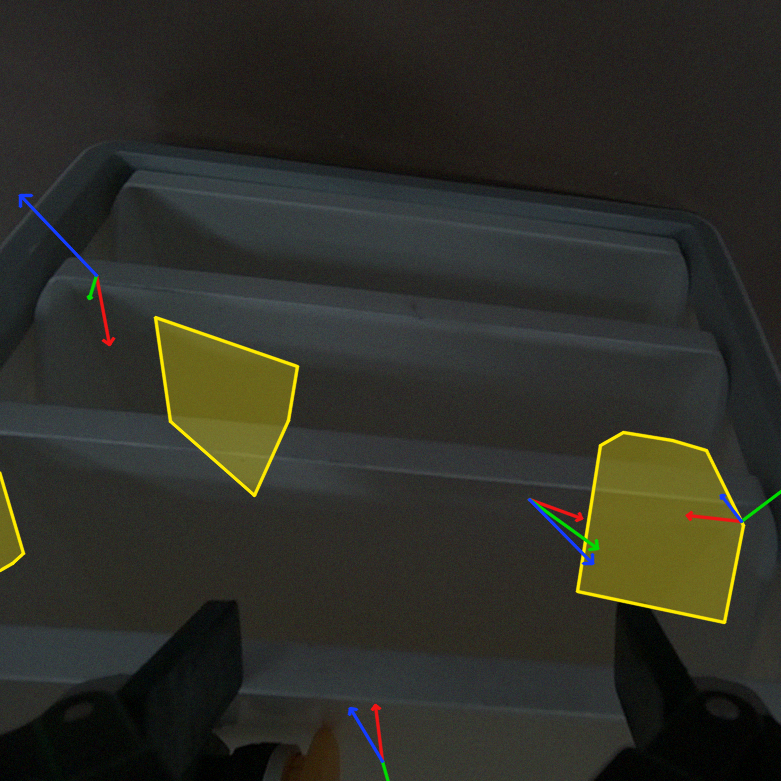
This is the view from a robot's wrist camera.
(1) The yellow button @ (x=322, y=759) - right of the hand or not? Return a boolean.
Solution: false
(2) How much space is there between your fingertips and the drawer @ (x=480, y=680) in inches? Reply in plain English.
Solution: Close to 0.8 inches.
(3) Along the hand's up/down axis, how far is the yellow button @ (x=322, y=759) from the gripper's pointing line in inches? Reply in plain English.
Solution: Move 1.4 inches down.
